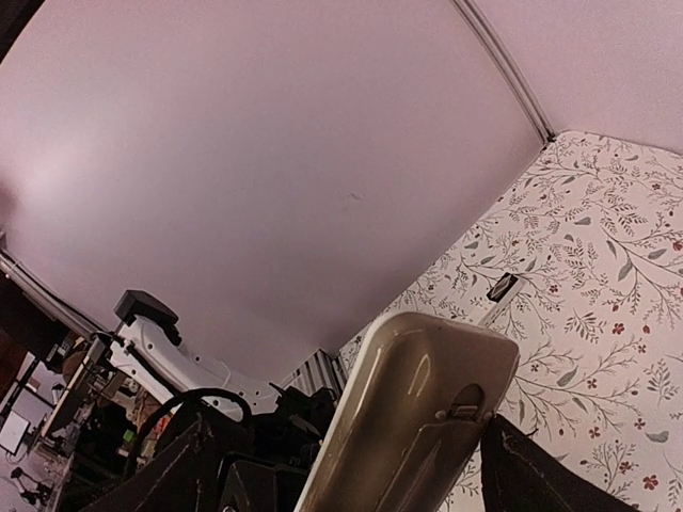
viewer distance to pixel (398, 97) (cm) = 64.6
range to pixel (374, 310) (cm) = 80.4
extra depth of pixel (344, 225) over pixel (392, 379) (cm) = 63.2
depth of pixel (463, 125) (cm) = 69.6
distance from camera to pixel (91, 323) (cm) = 63.8
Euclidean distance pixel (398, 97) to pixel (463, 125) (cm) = 15.6
